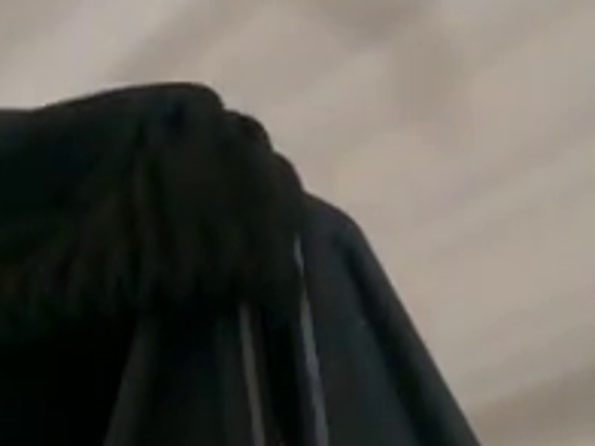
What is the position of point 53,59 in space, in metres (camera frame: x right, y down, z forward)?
(-0.234, -0.157, 0.943)

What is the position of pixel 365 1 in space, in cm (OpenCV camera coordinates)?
(5.7, -18.4, 84.6)

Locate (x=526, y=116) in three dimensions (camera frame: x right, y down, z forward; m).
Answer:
(0.199, -0.091, 0.896)

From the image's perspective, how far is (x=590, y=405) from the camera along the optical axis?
1131 millimetres

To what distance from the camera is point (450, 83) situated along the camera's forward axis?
886 millimetres

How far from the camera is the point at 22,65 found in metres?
0.963

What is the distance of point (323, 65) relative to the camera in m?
0.893

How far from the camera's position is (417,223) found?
1.005 m

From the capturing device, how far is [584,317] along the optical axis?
1.060m

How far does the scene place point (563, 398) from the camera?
45.24 inches

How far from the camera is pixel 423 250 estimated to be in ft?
3.376

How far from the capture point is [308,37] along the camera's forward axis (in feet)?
2.884
